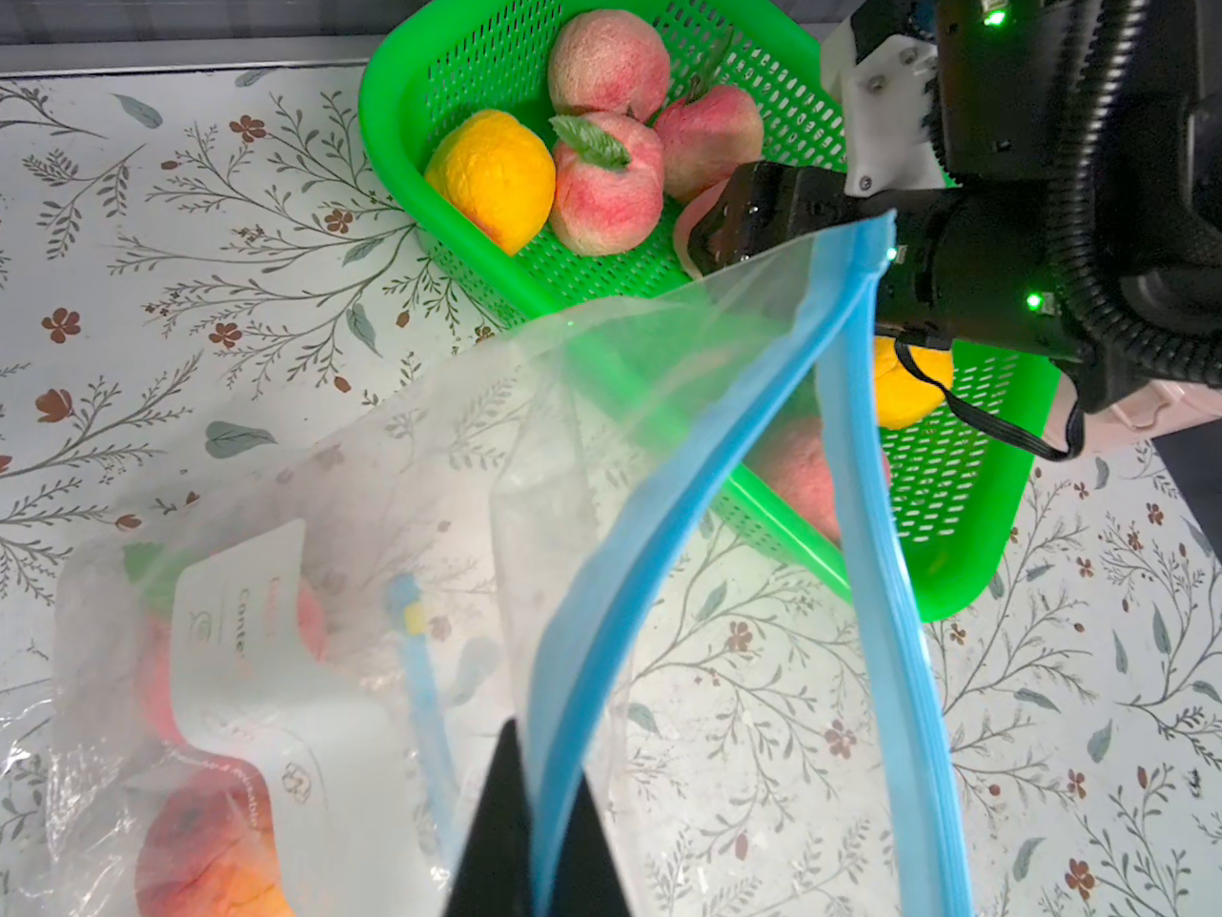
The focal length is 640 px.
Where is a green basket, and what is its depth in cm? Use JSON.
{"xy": [462, 59], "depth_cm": 33.7}
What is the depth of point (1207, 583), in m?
0.469
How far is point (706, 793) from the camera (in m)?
0.326
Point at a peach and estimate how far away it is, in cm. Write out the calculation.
Position in the image: (609, 59)
Edges: (550, 57), (669, 68)
Span in pixels = √((669 − 550)² + (68 − 57)²) = 120 px
Real span ≈ 7.2 cm
Depth = focal length × real span ÷ span in pixels = 640 × 7.2 ÷ 120 = 38.4 cm
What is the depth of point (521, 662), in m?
0.079
